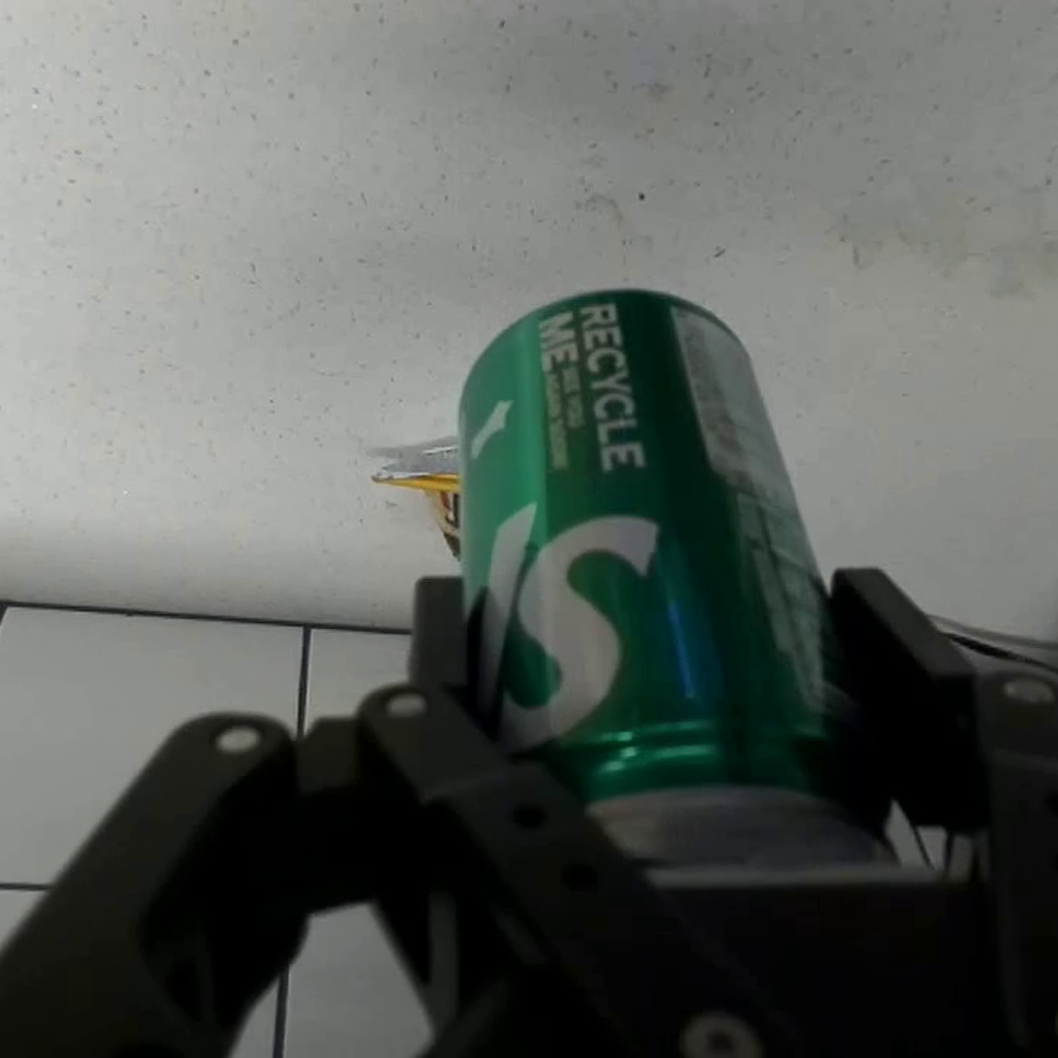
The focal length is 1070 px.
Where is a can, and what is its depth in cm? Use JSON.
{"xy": [635, 485], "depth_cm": 15.3}
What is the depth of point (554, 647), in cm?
14.1
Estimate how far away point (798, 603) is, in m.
0.14
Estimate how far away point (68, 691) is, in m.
0.68
